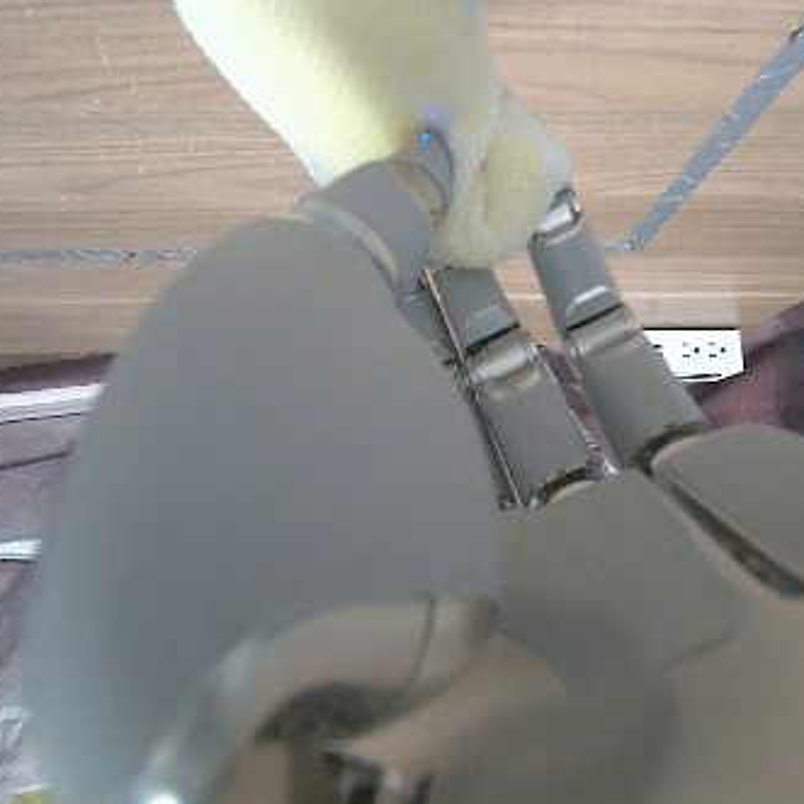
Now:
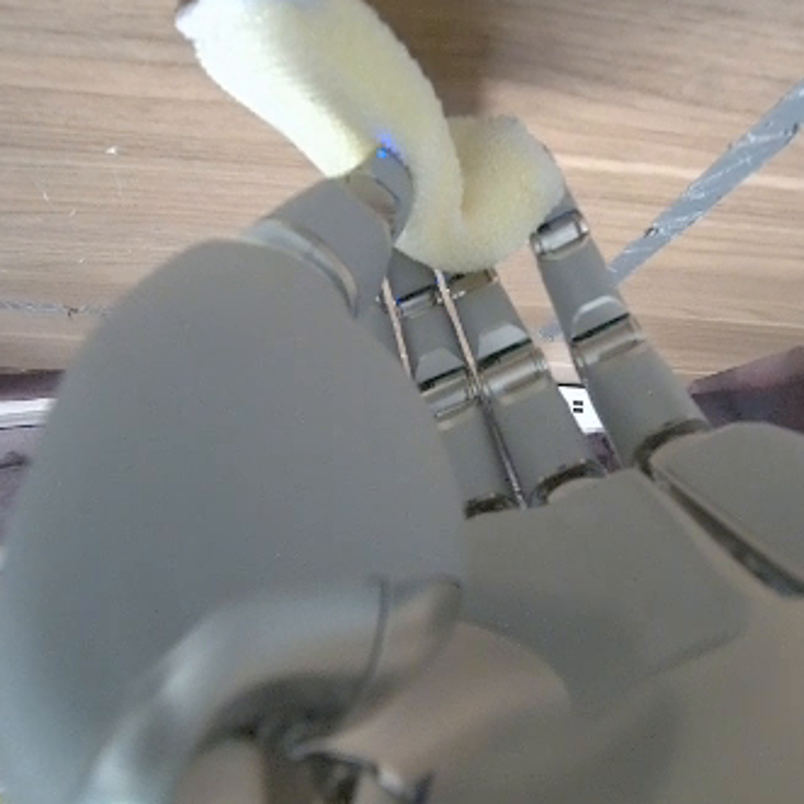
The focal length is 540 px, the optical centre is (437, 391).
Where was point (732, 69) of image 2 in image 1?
out of view
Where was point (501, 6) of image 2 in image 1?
out of view
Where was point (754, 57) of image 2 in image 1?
out of view
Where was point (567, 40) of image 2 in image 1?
out of view
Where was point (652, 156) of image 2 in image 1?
out of view
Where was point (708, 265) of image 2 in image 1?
out of view
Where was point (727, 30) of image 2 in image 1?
out of view
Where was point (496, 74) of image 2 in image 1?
out of view
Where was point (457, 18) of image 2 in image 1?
out of view
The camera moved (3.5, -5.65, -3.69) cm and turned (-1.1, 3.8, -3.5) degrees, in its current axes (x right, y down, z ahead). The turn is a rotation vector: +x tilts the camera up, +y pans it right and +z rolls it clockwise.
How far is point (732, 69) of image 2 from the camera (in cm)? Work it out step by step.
Match in image 1: out of view, so can't triangulate
Depth ≈ 16.2 cm
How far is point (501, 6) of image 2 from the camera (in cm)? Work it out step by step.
Match in image 1: out of view, so can't triangulate
Depth ≈ 14.4 cm
